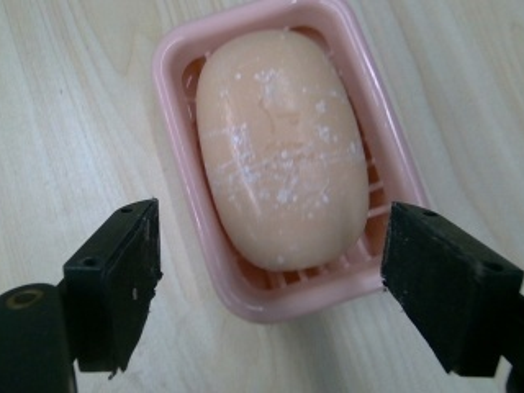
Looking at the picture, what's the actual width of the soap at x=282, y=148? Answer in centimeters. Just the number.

5.7

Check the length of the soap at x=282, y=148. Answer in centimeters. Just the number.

9.1

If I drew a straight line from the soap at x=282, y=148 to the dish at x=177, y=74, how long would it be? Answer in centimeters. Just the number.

5.4

